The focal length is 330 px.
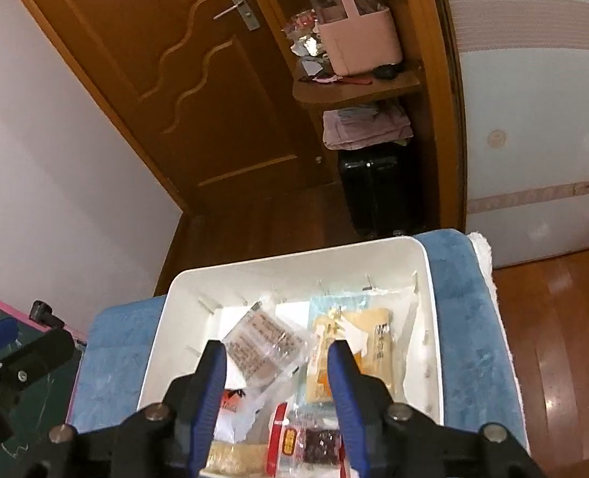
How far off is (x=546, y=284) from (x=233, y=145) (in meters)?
1.419

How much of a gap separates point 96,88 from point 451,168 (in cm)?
144.1

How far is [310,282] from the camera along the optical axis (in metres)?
0.398

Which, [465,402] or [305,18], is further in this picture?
[305,18]

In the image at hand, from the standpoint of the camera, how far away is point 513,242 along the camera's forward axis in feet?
2.988

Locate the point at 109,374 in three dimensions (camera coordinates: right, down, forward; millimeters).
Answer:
(-312, 227, 461)

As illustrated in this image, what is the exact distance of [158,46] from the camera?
3.548 feet

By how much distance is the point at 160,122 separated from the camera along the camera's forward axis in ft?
4.477

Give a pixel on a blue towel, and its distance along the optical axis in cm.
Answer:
[112,366], 47.1 cm

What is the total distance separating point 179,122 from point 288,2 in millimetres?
724

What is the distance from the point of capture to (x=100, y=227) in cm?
119.8

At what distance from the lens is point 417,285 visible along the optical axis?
0.351m

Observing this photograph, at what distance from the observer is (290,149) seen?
4.830 feet

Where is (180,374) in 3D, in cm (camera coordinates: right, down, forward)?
(-14.5, 17.4, 38.1)

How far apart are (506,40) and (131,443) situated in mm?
755

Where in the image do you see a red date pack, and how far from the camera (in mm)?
(310, 447), 284 mm

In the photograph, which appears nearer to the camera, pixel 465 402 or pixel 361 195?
pixel 465 402

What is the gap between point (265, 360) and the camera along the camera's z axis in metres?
0.342

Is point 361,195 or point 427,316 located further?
point 361,195

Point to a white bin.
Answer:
[429,323]
